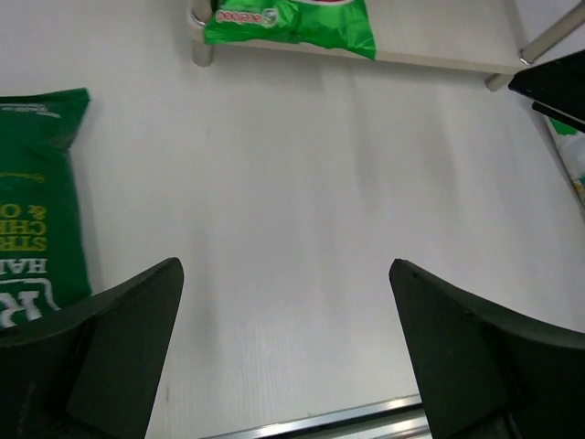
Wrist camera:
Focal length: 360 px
| depth at the spot at pixel [263, 344] | 367 millimeters |
| straight-line distance the spot at pixel [361, 177] to the spot at pixel [382, 329] | 187 millimeters |
| dark green REAL bag (x, y) | [37, 201] |
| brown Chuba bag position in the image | not visible |
